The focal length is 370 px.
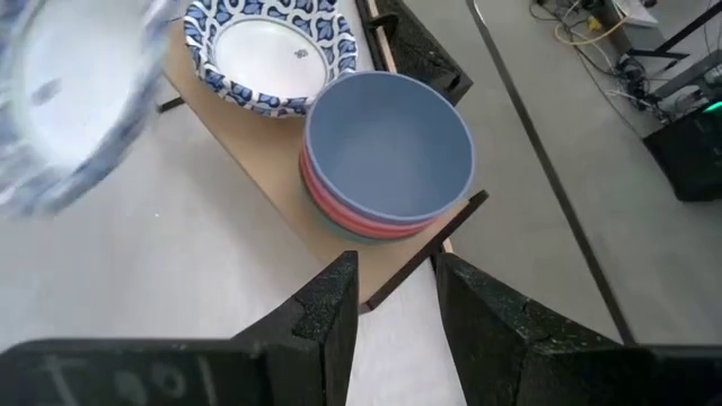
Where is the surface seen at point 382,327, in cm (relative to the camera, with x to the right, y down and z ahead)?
(2.3, 17.5, 51.8)

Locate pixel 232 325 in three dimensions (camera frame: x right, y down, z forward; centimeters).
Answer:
(-17.1, 15.3, 46.1)

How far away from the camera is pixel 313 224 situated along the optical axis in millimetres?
394

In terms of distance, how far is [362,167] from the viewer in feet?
1.17

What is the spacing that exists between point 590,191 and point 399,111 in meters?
2.04

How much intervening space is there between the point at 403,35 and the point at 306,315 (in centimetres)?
123.0

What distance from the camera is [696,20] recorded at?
2.45m

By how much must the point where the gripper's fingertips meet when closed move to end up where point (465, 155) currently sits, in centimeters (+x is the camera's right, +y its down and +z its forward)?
(7.7, -6.3, 21.5)

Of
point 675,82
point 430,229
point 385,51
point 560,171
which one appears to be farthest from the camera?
point 675,82

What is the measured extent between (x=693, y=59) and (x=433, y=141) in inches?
133.66

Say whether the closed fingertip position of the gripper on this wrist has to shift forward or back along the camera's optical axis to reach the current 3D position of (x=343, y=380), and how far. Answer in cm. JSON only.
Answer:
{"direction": "back", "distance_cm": 2.3}

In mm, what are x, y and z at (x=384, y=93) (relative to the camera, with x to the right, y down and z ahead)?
(16, -107, 345)

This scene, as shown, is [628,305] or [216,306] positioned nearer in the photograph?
[216,306]

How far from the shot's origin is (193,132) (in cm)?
54.7

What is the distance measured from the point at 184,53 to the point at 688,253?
264.5cm

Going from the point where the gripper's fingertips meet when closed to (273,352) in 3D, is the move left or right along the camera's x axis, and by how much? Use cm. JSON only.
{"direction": "left", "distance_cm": 2.1}

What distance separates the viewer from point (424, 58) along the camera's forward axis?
1.14m

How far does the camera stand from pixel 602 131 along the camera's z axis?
2261 mm

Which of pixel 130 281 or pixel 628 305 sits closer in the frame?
pixel 130 281

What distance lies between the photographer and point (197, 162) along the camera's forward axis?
0.53m

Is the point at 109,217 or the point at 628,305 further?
the point at 628,305

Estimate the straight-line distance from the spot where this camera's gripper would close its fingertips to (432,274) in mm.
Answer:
481

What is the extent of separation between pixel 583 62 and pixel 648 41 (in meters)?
0.64

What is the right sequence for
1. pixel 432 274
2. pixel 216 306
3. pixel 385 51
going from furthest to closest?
pixel 385 51 > pixel 432 274 > pixel 216 306

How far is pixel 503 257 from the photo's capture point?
1654 millimetres

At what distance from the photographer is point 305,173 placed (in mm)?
310

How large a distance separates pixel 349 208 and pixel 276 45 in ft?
0.87
